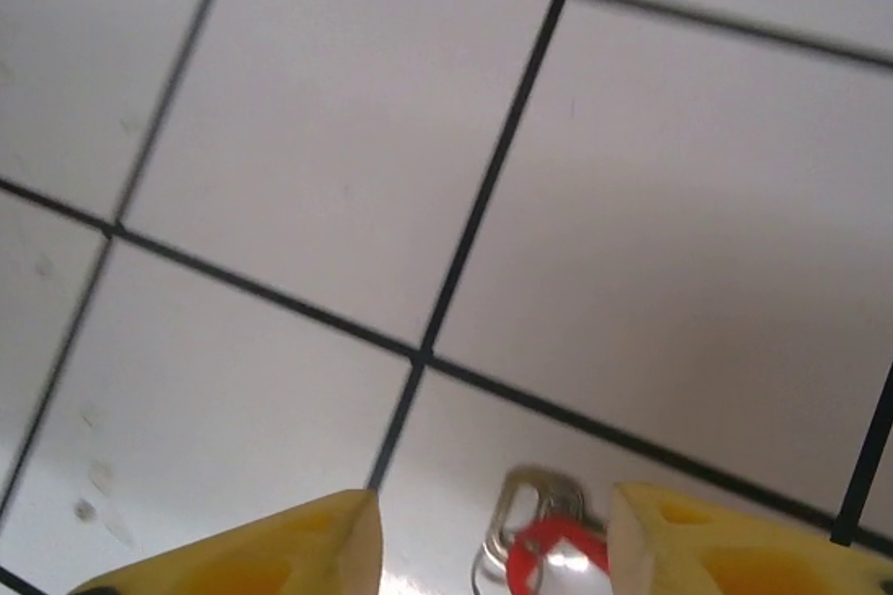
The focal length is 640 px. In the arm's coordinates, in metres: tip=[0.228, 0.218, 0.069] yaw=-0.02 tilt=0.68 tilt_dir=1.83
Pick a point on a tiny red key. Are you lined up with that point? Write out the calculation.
Tiny red key: at (548, 568)
Where the gripper would land if lowered vertically: (546, 477)
Gap right in the image ≈ -0.001 m
Gap up in the image ≈ -0.020 m
Image right, in the arm's axes = (cos(yaw), sin(yaw)) = (cos(-0.02), sin(-0.02)) = (1.000, -0.020)
Image up, in the arm's axes = (-sin(yaw), cos(yaw)) = (0.020, 1.000)
Move = gap right × image right + gap up × image up = -0.001 × (1.000, -0.020) + (-0.020) × (0.020, 1.000) = (-0.001, -0.020) m
Target = tip + move = (0.228, 0.218) + (-0.001, -0.020) = (0.227, 0.198) m
Distance to move = √((-0.001)² + (-0.020)²) = 0.02002 m
Lined up (within 0.02 m)? 0.02002 ≥ 0.02, so no
